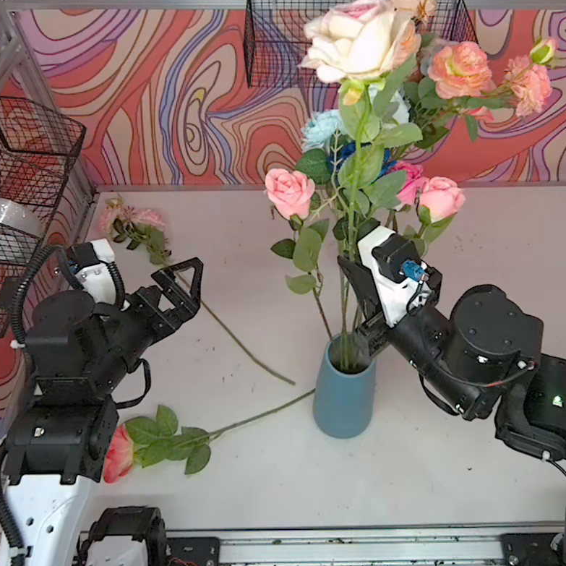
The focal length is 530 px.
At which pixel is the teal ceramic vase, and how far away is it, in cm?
(342, 408), 89.1 cm
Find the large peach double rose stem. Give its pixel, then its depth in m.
(461, 79), 0.667 m
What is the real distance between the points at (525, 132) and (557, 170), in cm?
15.6
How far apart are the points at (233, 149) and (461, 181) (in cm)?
54.8
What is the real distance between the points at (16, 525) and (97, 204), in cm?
87.9
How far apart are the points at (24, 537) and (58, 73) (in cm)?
87.8
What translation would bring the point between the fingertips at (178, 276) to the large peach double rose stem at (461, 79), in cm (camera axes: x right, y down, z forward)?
36.6, -25.0, -3.6
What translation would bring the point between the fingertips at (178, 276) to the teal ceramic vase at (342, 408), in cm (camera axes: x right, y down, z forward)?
22.7, 23.5, 18.8
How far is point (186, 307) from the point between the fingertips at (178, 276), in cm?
10.5
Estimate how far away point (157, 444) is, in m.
0.83
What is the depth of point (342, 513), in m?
0.79
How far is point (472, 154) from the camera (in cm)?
124.3
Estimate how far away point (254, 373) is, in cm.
93.2
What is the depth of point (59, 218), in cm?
116.2
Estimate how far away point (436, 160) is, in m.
1.24
